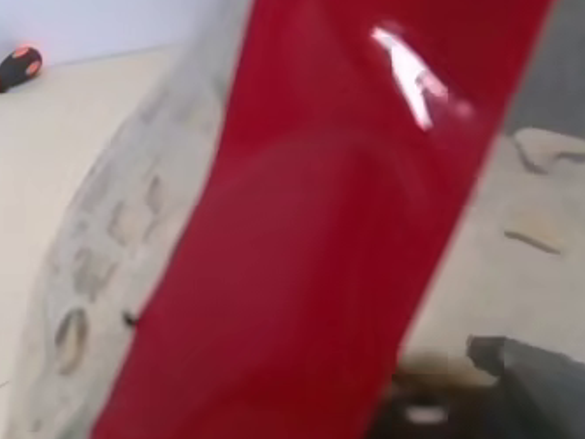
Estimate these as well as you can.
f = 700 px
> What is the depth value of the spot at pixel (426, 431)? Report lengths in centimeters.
Roughly 8.8 centimetres.
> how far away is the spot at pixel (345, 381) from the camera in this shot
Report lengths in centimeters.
Around 8.6 centimetres.
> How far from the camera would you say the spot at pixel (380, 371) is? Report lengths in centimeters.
Close to 9.1 centimetres.
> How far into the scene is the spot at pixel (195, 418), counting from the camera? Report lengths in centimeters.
The depth is 7.9 centimetres.
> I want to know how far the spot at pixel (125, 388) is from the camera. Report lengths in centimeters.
8.5 centimetres.
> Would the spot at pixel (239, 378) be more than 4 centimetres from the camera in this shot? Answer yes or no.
yes
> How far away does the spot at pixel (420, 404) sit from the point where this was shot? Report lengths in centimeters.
The spot at pixel (420, 404) sits about 9.9 centimetres away.
